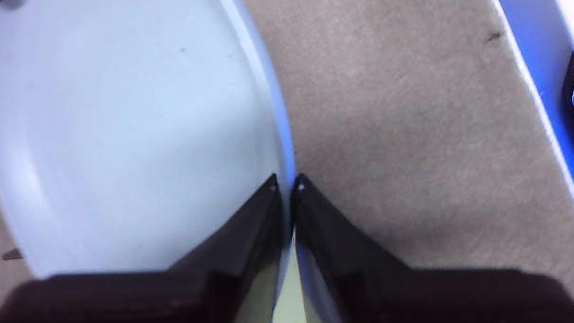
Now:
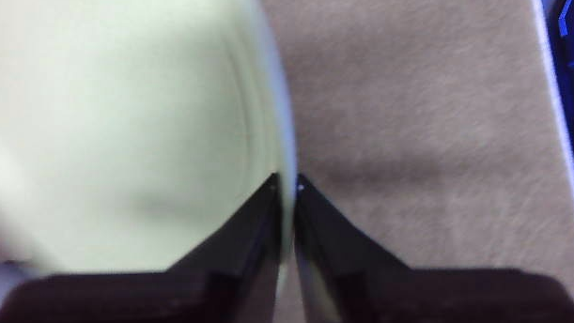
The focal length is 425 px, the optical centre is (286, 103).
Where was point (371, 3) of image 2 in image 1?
[385, 106]
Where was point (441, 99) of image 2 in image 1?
[461, 192]
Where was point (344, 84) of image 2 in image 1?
[367, 182]
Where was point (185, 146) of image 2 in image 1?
hidden
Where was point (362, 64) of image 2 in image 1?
[382, 162]
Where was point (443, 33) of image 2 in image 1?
[455, 130]
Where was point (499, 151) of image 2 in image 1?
[525, 241]
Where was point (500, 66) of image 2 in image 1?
[512, 158]
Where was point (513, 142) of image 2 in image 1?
[537, 231]
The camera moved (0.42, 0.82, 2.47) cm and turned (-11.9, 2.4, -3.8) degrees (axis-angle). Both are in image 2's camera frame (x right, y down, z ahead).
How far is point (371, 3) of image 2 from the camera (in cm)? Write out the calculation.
Match in image 1: (385, 106)
Lens distortion: small
Corrected for the turn = (385, 106) rotated by (11.9, -2.4, 3.8) degrees = (371, 23)
Parallax in y = 23 − 3 = 20 px
Pixels from centre = 23 − 103 = -80 px
Depth = (focal length × move down − pixels from centre × move ahead) / parallax = (425 × 0.82 − (-80) × 2.47) / 20 = (348.5 − (-197.6)) / 20 = 546.1 / 20 = 27.3 cm
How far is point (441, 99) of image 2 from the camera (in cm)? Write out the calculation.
Match in image 1: (461, 192)
Lens distortion: small
Corrected for the turn = (461, 192) rotated by (11.9, -2.4, 3.8) degrees = (434, 112)
Parallax in y = 112 − 99 = 13 px
Pixels from centre = 112 − 103 = 9 px
Depth = (focal length × move down − pixels from centre × move ahead) / parallax = (425 × 0.82 − 9 × 2.47) / 13 = (348.5 − 22.23) / 13 = 326.27 / 13 = 25.1 cm
